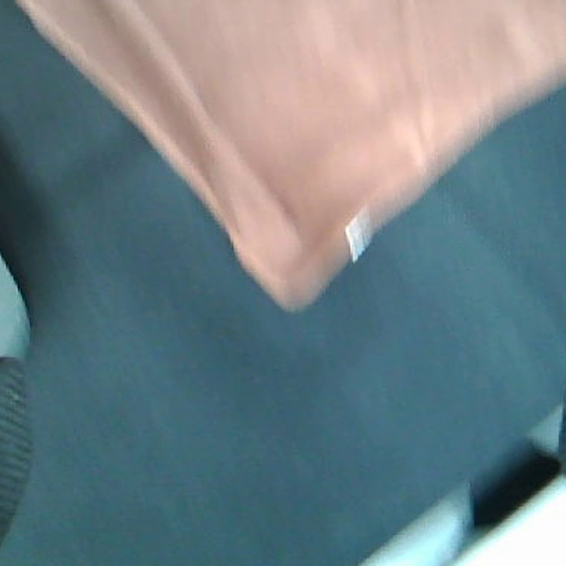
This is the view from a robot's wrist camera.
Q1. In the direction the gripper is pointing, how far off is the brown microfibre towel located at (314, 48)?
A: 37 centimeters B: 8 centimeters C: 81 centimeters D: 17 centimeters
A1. A: 37 centimeters

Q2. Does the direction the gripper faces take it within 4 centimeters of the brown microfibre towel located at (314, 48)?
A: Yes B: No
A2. A: Yes

